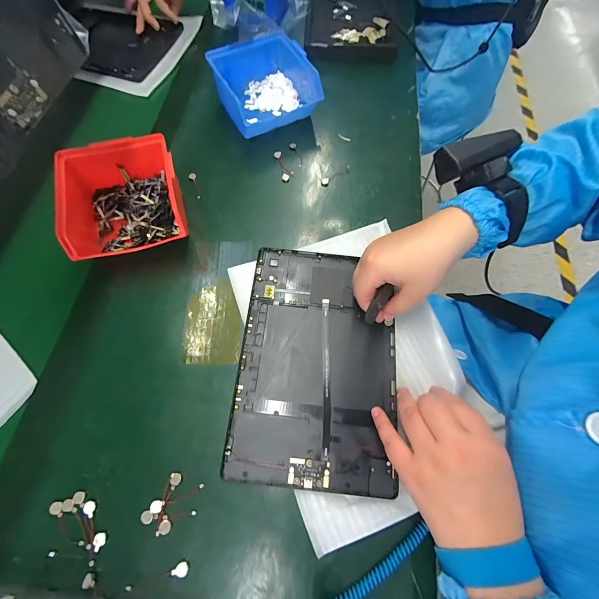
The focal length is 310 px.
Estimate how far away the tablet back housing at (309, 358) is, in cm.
31.7
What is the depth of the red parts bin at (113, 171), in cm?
36.3
